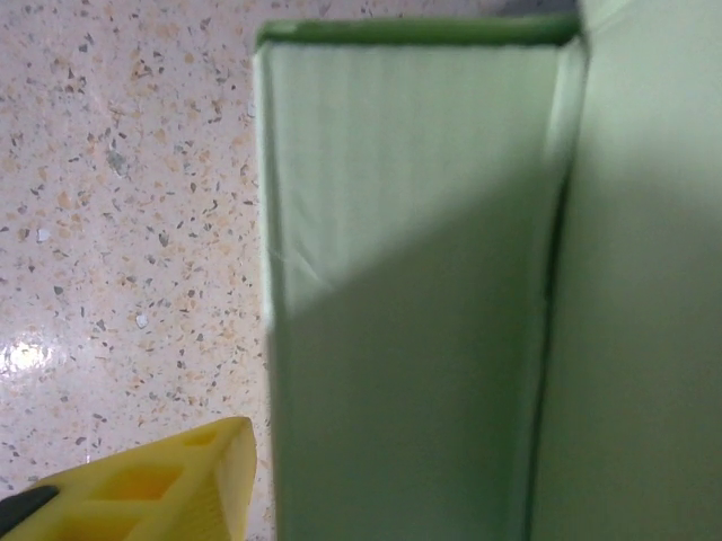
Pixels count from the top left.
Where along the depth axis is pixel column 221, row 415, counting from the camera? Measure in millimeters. 165
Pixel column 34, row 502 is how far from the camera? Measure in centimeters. 6.0
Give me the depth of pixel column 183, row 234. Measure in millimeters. 150
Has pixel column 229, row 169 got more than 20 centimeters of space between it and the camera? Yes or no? No
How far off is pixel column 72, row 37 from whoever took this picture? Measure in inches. 5.3
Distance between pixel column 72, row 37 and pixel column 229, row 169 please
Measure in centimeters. 6.0
